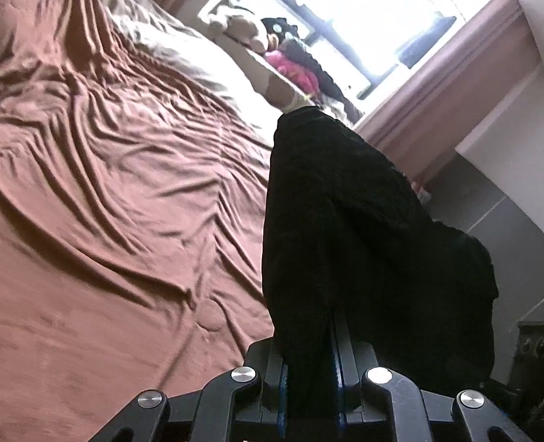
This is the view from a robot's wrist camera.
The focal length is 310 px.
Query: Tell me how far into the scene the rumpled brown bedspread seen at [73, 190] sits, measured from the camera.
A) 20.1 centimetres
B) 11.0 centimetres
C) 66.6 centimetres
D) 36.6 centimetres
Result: D)
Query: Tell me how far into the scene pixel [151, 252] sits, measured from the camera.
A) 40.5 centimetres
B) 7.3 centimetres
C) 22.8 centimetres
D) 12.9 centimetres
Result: A)
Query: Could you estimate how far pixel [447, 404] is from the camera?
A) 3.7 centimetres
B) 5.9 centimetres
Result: B)
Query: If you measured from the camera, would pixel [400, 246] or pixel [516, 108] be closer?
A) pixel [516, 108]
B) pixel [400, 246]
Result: B)
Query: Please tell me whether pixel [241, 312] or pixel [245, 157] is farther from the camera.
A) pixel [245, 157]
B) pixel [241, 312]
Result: A)
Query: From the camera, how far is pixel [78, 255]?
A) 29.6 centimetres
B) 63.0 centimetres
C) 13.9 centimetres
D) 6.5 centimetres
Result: A)
